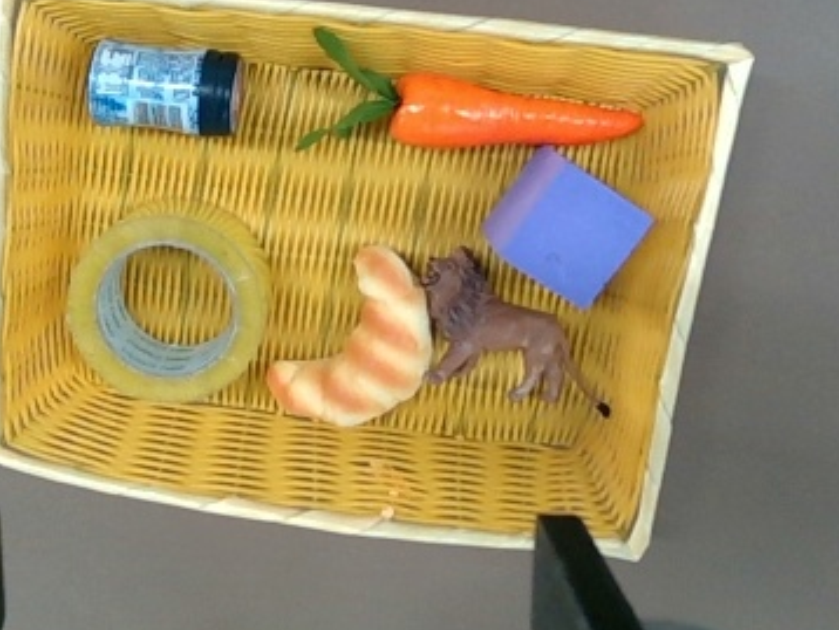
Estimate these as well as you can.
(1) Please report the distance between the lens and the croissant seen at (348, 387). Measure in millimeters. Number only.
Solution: 532
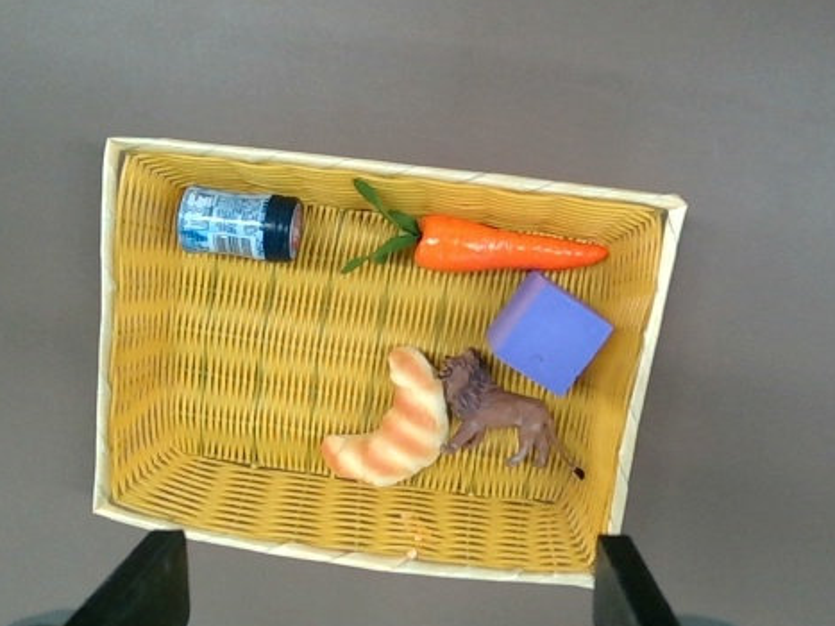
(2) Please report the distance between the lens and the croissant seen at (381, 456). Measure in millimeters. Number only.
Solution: 523
